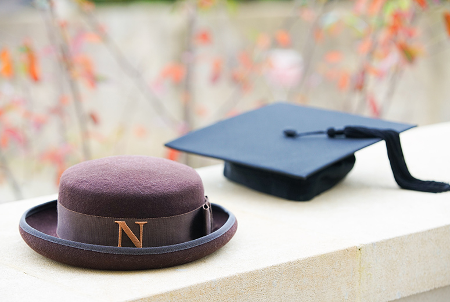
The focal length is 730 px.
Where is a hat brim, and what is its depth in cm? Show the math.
Pixel: (118, 256)
Edges: (24, 240), (225, 244)
Size in the image = √((225 - 24)² + (244 - 240)²) = 201 px
Real size ≈ 25.4 cm
Depth = focal length × real size / size in the image = 730 × 25.4 / 201 = 92.2 cm
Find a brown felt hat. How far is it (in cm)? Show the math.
Pixel: (127, 216)
Edges: (21, 220), (230, 213)
Size in the image = √((230 - 21)² + (220 - 213)²) = 209 px
Real size ≈ 26.8 cm
Depth = focal length × real size / size in the image = 730 × 26.8 / 209 = 93.6 cm
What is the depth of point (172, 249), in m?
0.927
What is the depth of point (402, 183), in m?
1.266
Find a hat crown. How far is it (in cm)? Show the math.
Pixel: (131, 187)
Edges: (59, 187), (202, 188)
Size in the image = √((202 - 59)² + (188 - 187)²) = 143 px
Real size ≈ 18.4 cm
Depth = focal length × real size / size in the image = 730 × 18.4 / 143 = 93.9 cm
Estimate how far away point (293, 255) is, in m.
0.984
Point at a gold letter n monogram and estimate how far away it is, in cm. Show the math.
Pixel: (130, 233)
Edges: (114, 222), (141, 240)
Size in the image = √((141 - 114)² + (240 - 222)²) = 32 px
Real size ≈ 4.1 cm
Depth = focal length × real size / size in the image = 730 × 4.1 / 32 = 93.5 cm
